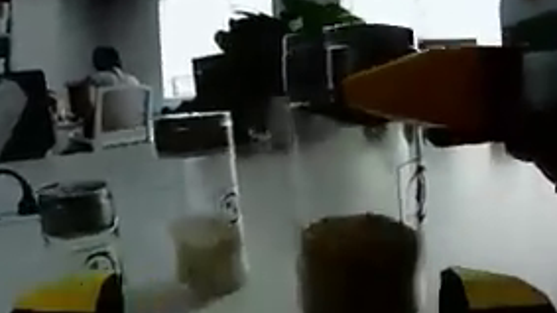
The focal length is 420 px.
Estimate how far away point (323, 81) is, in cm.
14.1
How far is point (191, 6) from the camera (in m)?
3.93
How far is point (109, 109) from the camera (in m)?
2.41
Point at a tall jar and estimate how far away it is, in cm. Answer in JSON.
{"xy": [357, 164], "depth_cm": 13.6}
